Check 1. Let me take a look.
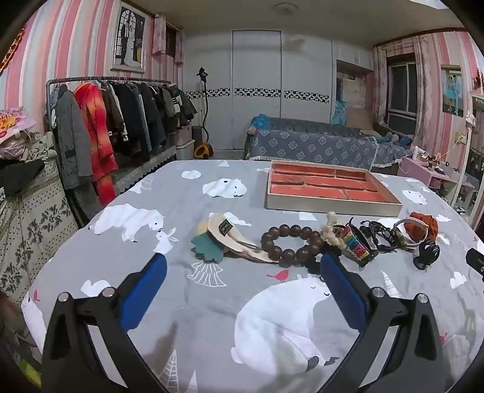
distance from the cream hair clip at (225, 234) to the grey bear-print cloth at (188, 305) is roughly 4.6 inches
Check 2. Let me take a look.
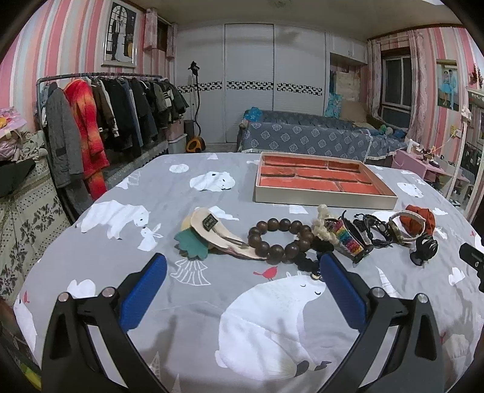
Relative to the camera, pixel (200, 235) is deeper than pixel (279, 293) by 1.7 inches.
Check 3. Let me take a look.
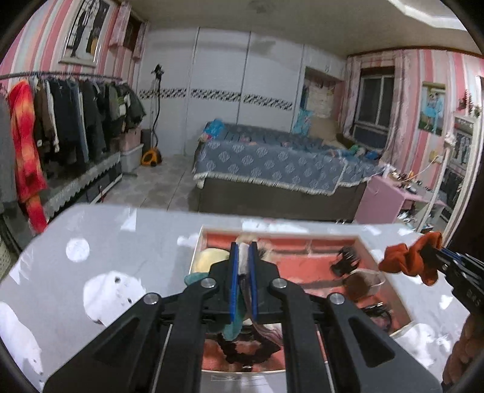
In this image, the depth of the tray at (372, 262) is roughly 11.4 inches.
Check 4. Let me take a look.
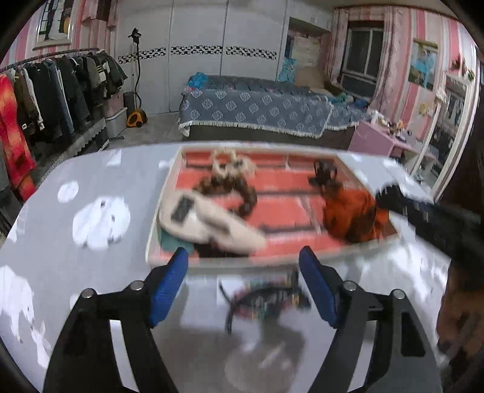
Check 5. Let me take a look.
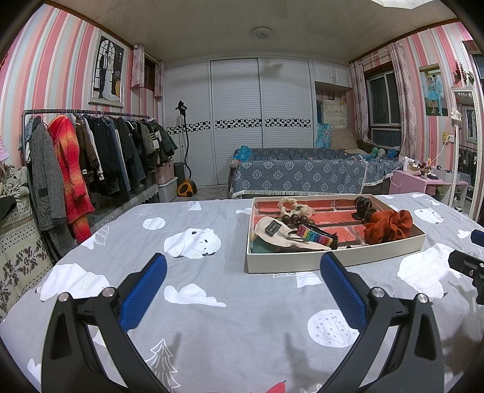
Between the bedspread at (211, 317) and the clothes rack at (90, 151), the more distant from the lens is the clothes rack.
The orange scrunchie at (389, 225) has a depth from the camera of 9.9 inches.
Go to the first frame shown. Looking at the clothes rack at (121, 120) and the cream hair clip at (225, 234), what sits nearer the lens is the cream hair clip.
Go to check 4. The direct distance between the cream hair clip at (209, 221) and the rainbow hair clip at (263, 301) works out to 4.0 inches.
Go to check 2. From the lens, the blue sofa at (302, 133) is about 61.6 inches away.
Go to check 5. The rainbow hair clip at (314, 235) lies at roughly 10.6 inches from the camera.
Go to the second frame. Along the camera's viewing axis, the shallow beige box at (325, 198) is 13.7 inches out.
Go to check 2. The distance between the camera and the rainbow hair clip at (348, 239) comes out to 9.1 inches.
